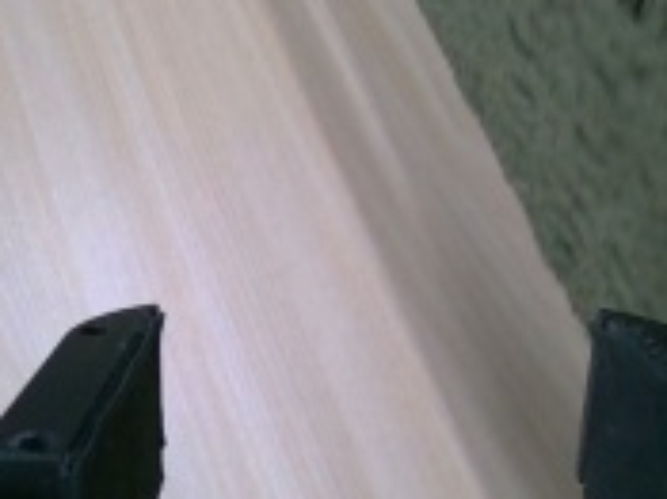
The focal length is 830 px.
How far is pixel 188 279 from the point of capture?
0.812ft

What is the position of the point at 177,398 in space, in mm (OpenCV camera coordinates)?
(-45, 43, 236)

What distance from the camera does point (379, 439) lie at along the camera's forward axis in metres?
0.222

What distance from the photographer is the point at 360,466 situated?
8.68 inches

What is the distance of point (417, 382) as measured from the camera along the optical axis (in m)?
0.225

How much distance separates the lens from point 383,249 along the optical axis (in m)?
0.240

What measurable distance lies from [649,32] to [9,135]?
217 millimetres

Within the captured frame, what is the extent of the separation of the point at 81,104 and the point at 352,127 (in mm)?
93

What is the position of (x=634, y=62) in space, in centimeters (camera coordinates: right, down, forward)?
(4.7, -2.9, 13.4)

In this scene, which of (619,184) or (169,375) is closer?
(619,184)

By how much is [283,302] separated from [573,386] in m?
0.083

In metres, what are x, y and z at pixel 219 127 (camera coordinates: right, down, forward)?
(-0.036, -0.038, 0.263)

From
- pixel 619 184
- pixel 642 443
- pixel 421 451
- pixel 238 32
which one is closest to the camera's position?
pixel 642 443

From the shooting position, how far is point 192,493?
226mm

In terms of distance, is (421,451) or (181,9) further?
(181,9)

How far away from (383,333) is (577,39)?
0.339 ft

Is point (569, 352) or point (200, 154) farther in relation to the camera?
point (200, 154)

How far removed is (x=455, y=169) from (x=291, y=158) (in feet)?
0.163

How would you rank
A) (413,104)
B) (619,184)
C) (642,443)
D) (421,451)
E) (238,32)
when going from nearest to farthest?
(642,443), (619,184), (421,451), (413,104), (238,32)

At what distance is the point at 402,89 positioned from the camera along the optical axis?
256mm

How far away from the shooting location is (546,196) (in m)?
0.210

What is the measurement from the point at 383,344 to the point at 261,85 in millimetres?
93

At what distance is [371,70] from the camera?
0.260 metres
